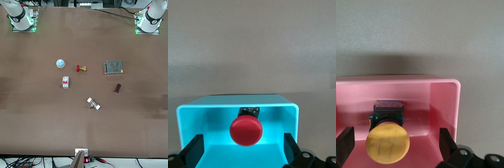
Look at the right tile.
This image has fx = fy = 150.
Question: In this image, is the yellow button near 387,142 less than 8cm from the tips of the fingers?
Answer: yes

